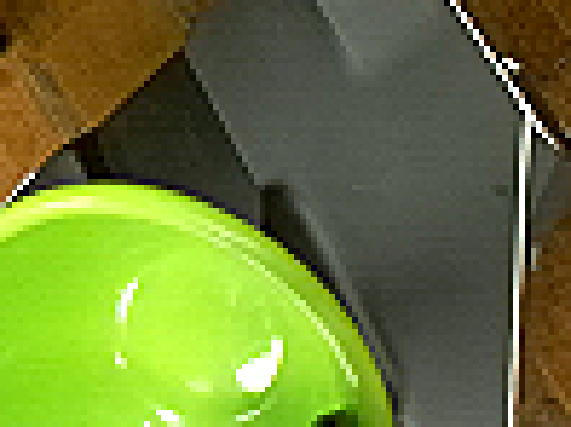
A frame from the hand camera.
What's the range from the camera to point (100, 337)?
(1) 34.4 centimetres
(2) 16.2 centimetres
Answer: (2) 16.2 centimetres
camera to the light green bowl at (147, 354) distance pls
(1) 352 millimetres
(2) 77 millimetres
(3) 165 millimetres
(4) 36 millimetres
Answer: (3) 165 millimetres
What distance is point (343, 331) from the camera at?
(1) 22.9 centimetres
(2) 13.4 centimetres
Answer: (2) 13.4 centimetres
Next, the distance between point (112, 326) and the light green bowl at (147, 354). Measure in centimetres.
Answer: 1.4 centimetres
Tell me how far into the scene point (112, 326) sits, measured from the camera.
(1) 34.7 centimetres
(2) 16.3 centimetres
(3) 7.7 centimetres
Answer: (2) 16.3 centimetres
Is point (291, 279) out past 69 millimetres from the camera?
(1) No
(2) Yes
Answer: (2) Yes
